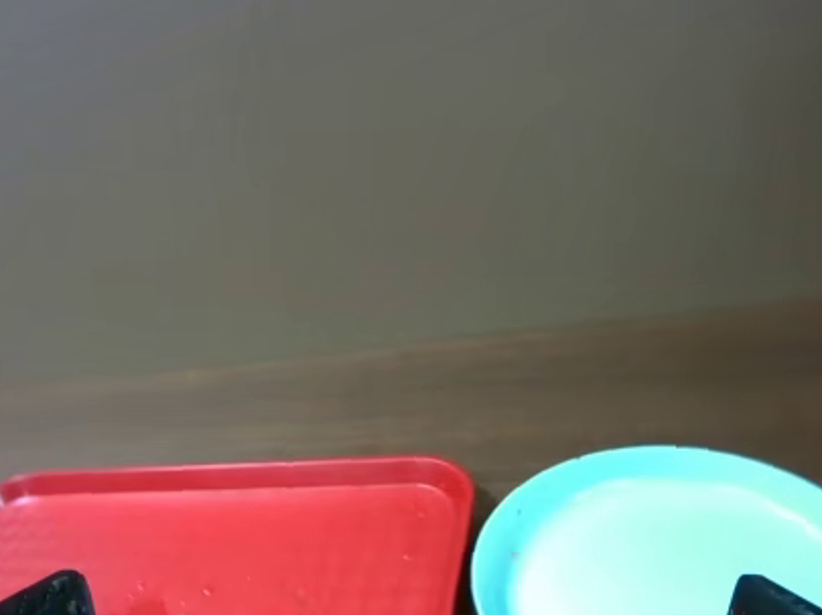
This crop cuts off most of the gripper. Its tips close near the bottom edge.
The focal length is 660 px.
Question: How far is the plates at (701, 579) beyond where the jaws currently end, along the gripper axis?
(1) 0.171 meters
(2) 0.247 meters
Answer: 1

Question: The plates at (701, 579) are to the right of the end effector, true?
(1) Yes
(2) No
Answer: 1

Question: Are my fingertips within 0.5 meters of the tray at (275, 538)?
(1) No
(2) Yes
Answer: 2

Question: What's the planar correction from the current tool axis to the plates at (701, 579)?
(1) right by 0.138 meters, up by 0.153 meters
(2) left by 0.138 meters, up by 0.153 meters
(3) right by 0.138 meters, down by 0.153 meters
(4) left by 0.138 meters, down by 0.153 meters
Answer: 3

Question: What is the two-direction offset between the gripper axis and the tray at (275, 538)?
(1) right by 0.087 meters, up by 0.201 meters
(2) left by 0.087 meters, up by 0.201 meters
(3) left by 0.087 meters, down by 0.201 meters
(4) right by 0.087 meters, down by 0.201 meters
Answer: 3

